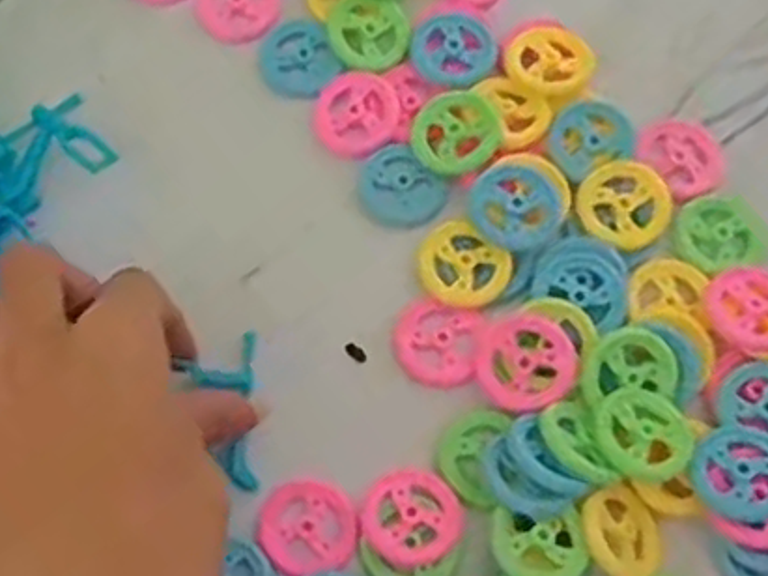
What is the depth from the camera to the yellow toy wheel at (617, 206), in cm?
34.6
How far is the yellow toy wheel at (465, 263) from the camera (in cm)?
34.1
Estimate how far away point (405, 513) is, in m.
0.314
